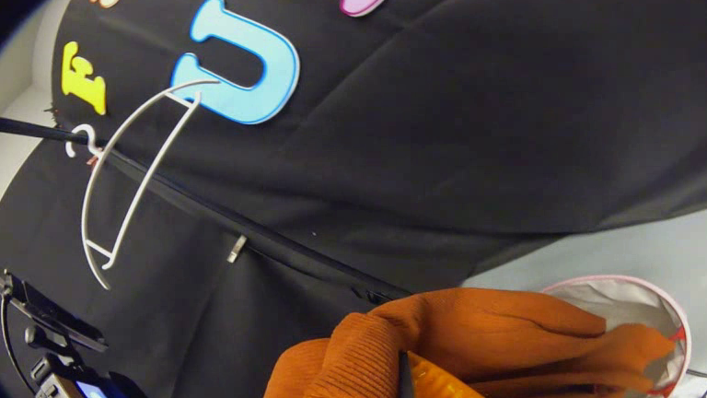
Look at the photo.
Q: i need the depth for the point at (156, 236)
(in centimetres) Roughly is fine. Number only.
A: 85
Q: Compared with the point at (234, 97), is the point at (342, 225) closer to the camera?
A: no
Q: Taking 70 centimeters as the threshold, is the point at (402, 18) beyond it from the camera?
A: no
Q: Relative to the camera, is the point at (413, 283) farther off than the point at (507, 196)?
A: yes
